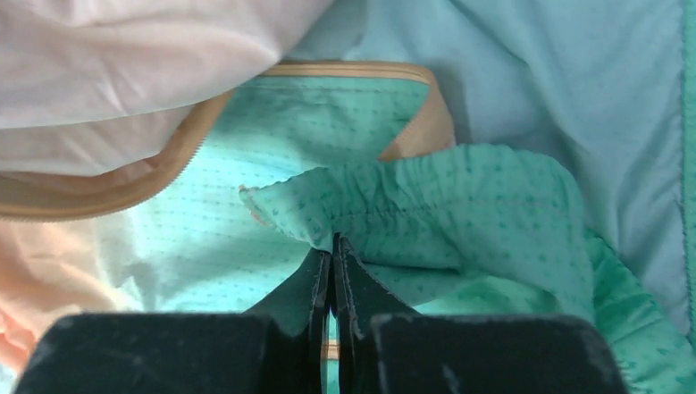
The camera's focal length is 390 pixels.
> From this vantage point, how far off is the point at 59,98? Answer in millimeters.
112 mm or so.
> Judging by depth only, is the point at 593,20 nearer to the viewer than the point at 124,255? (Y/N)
Y
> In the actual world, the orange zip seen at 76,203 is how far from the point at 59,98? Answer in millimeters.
Just about 42 mm.
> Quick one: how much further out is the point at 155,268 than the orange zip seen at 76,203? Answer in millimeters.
I'd say 111 mm.
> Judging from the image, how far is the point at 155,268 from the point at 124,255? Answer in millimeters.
Estimated: 28 mm.
